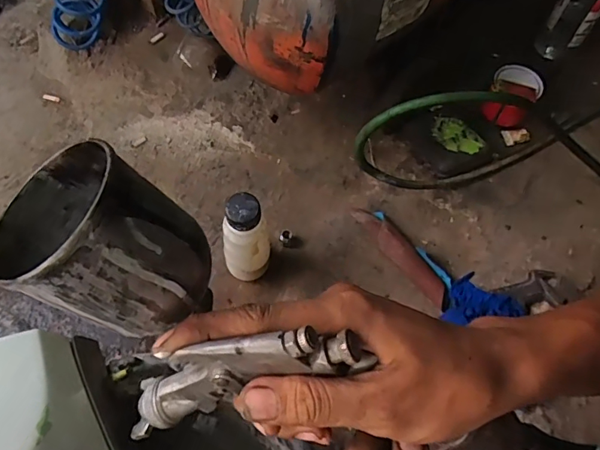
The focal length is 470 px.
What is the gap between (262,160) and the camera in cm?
79.2

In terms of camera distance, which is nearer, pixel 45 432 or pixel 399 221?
pixel 45 432

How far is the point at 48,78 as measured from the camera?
0.852 m

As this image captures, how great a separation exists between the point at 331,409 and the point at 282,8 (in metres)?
0.401

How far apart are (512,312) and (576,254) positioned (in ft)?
0.476

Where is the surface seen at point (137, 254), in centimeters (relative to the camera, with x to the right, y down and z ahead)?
(-7.6, 1.3, 21.4)

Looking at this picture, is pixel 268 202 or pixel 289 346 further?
pixel 268 202

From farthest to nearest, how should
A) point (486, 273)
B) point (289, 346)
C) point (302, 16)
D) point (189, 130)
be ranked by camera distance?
1. point (189, 130)
2. point (486, 273)
3. point (302, 16)
4. point (289, 346)

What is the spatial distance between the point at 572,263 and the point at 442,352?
1.744 ft

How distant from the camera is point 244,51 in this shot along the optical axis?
0.568 meters

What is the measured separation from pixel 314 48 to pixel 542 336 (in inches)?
13.95

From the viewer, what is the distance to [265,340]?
0.227m

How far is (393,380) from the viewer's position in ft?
0.775

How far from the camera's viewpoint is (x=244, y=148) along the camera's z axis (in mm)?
798

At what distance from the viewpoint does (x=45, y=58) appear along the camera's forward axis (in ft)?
2.759

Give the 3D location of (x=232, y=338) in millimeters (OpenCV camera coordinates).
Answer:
(-33, 53, 229)

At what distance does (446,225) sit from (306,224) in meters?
0.210

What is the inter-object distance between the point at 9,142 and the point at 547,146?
35.38 inches

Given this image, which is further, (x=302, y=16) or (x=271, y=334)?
(x=302, y=16)

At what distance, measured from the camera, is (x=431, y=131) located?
29.78 inches

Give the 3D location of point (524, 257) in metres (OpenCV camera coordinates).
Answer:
(0.310, 0.041, 0.693)

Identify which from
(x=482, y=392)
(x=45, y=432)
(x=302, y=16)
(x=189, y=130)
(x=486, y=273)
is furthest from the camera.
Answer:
(x=189, y=130)

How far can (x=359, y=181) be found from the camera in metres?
0.770
